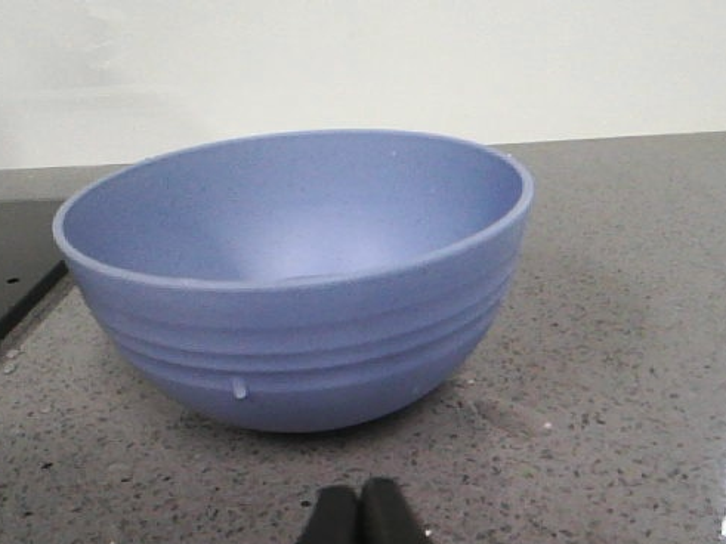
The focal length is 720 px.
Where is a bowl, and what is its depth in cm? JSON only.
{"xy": [336, 225], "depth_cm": 30.6}
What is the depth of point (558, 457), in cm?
22.3
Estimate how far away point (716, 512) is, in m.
0.200
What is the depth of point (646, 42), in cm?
52.1
